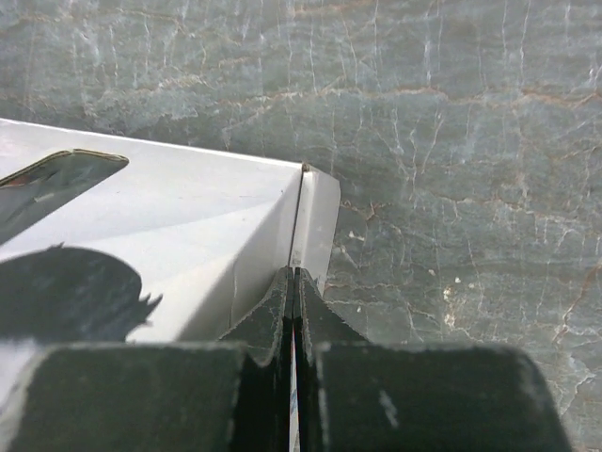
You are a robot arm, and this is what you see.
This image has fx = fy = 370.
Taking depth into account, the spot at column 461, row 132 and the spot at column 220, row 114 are 5.6 inches apart.
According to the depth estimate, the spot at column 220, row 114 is 9.2 inches from the camera.
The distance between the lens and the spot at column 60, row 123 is 10.8 inches.
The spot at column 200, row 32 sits 9.3 inches from the camera.
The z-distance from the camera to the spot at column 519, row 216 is 7.2 inches.
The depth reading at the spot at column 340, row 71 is 8.2 inches.
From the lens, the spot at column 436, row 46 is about 7.5 inches away.
